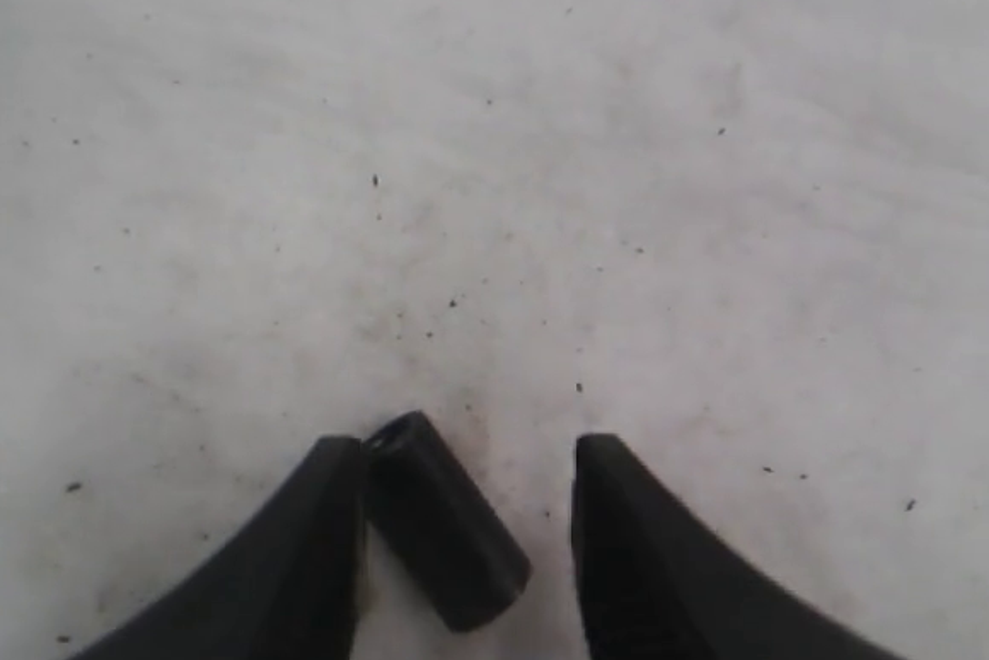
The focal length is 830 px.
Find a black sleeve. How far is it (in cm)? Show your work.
Pixel: (445, 522)
Edges: (373, 435), (502, 613)
Size in pixels = √((502 − 373)² + (613 − 435)²) = 220 px
Physical size ≈ 3.6 cm
Distance = focal length × physical size ÷ size in pixels = 830 × 3.6 ÷ 220 = 13.6 cm
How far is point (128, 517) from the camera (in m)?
0.142
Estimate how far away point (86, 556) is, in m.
0.140
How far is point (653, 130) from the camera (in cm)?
17.1
